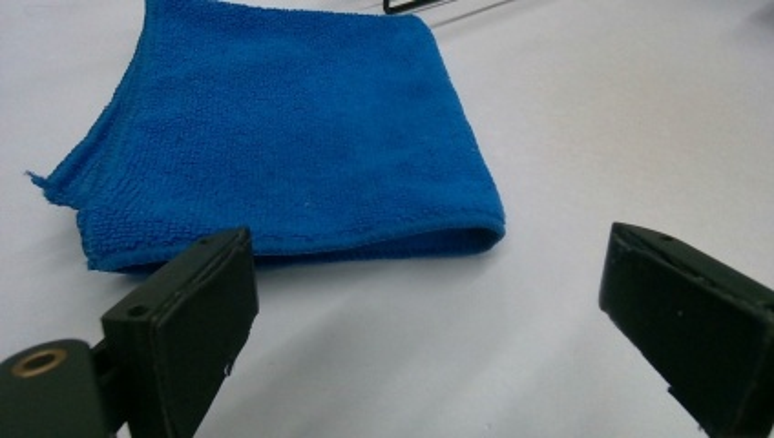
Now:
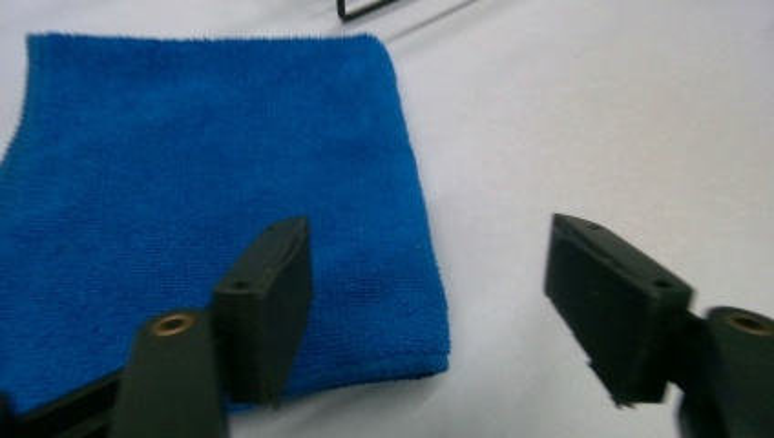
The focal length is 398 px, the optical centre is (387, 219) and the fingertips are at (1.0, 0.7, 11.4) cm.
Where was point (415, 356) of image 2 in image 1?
[482, 214]
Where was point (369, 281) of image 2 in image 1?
[438, 168]
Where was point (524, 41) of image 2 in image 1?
[534, 36]
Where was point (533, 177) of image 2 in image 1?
[551, 128]
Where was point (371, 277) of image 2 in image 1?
[440, 165]
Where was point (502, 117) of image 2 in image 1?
[522, 86]
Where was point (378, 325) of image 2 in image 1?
[450, 194]
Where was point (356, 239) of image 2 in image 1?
[423, 143]
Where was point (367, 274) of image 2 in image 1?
[436, 163]
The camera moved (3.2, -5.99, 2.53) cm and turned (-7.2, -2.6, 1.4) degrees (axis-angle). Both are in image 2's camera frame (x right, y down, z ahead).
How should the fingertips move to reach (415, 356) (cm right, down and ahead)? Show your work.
In image 1: (482, 214)
Lens distortion: small
Without the rotation = (482, 214) rotated by (7.2, 2.6, -1.4) degrees = (502, 161)
Shift in y = 161 - 356 = -195 px
Pixels from centre = 161 - 219 = -58 px
Depth = (focal length * move down - pixels from centre * move ahead) / shift = (398 * (-5.99) - (-58) * 2.53) / (-195) = (-2384.02 - (-146.74)) / (-195) = -2237.28 / (-195) = 11.5 cm
Right of the camera = (x - centre x) * depth / focal length = (415 - 387) * 11.5 / 398 = 0.8 cm
Down from the camera = (y - centre y) * depth / focal length = (356 - 219) * 11.5 / 398 = 4.0 cm
Offset = (right, down, depth) - fingertips = (0.8, 4.0, 11.5) - (1.0, 0.7, 11.4) = (-0.2, 3.3, 0.1) cm
Would closing now pinch that exact spot? no
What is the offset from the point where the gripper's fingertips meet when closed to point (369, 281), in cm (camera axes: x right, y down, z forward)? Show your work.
In image 1: (438, 168)
Lens distortion: small
Without the rotation = (438, 168) rotated by (7.2, 2.6, -1.4) degrees = (456, 114)
Shift in y = 114 - 281 = -167 px
Pixels from centre = 114 - 219 = -105 px
Depth = (focal length * move down - pixels from centre * move ahead) / shift = (398 * (-5.99) - (-105) * 2.53) / (-167) = (-2384.02 - (-265.65)) / (-167) = -2118.37 / (-167) = 12.7 cm
Right of the camera = (x - centre x) * depth / focal length = (369 - 387) * 12.7 / 398 = -0.6 cm
Down from the camera = (y - centre y) * depth / focal length = (281 - 219) * 12.7 / 398 = 2.0 cm
Offset = (right, down, depth) - fingertips = (-0.6, 2.0, 12.7) - (1.0, 0.7, 11.4) = (-1.6, 1.3, 1.3) cm
Would closing now pinch that exact spot? maybe
